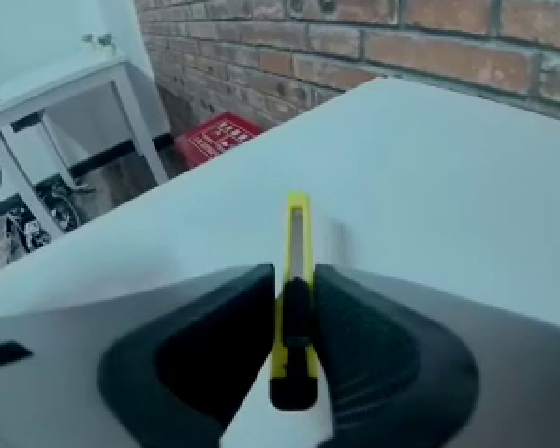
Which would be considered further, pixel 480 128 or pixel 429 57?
pixel 429 57

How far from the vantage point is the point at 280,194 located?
8.63 inches

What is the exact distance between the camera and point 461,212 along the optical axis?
17.7 centimetres

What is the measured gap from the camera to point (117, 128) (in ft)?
5.363

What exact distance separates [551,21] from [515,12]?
0.039m

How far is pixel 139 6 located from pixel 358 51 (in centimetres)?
143.0

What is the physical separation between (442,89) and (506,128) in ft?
0.357

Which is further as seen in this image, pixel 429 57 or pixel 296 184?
pixel 429 57

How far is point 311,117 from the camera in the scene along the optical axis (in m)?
0.295

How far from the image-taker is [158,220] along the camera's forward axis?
0.219 metres

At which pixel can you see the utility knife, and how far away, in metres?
[293,233], 0.144 metres

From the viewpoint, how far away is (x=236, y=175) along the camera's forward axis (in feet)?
0.797

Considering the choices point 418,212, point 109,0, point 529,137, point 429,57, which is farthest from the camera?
point 109,0

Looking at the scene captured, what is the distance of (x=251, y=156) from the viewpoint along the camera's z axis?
0.849 ft

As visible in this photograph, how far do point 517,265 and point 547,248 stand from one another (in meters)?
0.029

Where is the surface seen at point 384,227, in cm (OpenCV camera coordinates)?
(6.9, 0.5, 18.3)

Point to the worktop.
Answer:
(542, 203)

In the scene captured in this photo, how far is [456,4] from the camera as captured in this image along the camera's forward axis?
214 mm

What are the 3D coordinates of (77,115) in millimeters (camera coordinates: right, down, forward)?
(-1265, -580, 1458)
